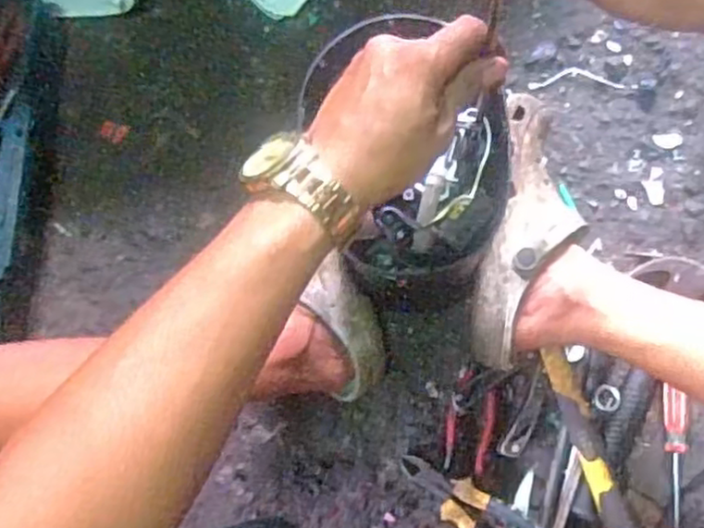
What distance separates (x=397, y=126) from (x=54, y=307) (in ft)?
1.774

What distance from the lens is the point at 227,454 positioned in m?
0.738

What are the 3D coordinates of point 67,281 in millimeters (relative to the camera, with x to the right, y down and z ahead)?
(-303, 19, 772)

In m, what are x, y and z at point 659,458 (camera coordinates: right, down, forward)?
(0.313, 0.198, 0.681)

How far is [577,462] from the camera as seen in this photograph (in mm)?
681

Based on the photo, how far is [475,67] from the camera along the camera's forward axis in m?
0.386

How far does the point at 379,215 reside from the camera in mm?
498

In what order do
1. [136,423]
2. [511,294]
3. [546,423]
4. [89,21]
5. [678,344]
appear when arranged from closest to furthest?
1. [136,423]
2. [678,344]
3. [511,294]
4. [546,423]
5. [89,21]

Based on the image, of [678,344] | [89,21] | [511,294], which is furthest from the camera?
[89,21]

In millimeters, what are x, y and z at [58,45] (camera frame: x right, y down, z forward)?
(-314, -236, 774)

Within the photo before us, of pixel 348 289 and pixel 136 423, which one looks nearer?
pixel 136 423

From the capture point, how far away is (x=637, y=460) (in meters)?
0.687

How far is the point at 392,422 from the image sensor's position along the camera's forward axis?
0.728m

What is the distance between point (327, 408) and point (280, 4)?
0.447 meters

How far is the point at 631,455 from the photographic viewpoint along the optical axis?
2.254ft

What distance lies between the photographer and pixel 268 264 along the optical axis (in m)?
0.343

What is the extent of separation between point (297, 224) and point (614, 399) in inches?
18.48

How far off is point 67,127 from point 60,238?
0.396 ft

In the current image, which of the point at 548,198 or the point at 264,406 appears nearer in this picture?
the point at 548,198

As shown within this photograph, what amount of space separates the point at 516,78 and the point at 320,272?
32.6 centimetres

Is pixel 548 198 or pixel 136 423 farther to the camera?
pixel 548 198

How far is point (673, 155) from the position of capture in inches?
28.84

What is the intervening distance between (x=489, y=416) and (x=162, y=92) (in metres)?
0.503
